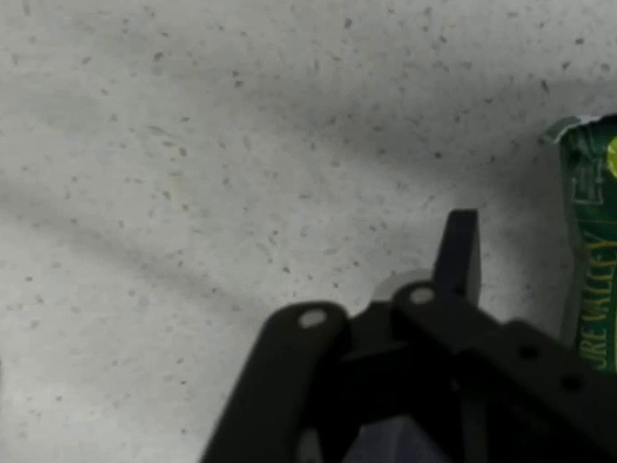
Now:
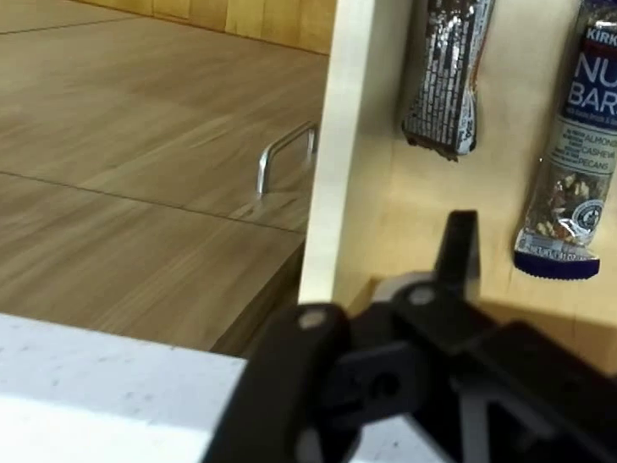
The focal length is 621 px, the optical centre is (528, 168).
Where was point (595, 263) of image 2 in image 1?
out of view
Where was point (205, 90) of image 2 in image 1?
out of view
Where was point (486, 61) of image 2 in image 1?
out of view
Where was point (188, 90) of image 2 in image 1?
out of view
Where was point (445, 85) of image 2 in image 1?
out of view
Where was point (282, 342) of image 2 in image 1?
on the gripper
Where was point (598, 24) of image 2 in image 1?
out of view
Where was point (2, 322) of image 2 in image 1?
out of view
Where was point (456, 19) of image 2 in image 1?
out of view
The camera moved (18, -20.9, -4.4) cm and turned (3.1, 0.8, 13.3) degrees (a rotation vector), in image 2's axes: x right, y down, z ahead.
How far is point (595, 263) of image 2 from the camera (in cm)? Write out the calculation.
In image 1: out of view, so can't triangulate
Depth by eye ≈ 33.0 cm
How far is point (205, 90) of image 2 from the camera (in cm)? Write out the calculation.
In image 1: out of view, so can't triangulate
Depth by eye ≈ 62.9 cm
